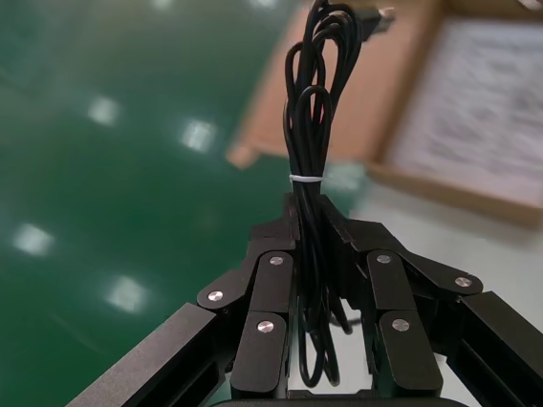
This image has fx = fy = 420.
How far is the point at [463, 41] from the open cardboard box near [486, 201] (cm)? 20.0 cm.
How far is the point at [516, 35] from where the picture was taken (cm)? 44.0 cm.
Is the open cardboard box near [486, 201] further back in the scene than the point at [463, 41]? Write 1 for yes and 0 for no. 0
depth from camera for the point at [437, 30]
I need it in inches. 18.6 in.
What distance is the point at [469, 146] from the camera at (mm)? 432 mm.
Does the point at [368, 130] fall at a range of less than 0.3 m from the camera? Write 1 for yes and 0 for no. 0
